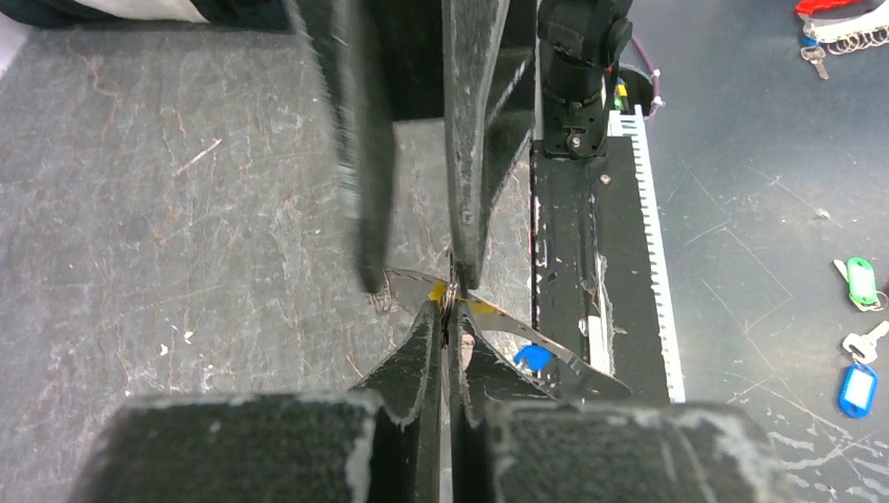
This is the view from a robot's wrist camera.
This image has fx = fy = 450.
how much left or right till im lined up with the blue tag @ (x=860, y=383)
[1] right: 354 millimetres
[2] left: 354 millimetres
1
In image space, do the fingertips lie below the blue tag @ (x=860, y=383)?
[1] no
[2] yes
1
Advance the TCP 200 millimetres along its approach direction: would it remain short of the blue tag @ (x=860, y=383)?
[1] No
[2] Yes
1
